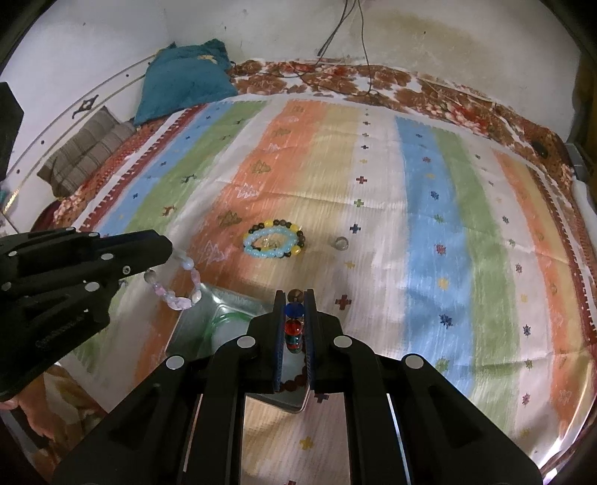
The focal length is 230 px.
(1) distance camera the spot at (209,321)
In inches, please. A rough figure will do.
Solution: Around 10 in.
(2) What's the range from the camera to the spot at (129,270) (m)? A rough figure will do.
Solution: Roughly 0.10 m.
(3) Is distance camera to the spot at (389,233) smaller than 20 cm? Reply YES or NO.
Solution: NO
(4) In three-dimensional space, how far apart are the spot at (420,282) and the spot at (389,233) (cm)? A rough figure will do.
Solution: I get 9 cm.
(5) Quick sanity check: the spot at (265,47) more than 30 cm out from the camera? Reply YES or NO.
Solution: YES
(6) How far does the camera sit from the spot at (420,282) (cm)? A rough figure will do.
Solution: Roughly 28 cm.
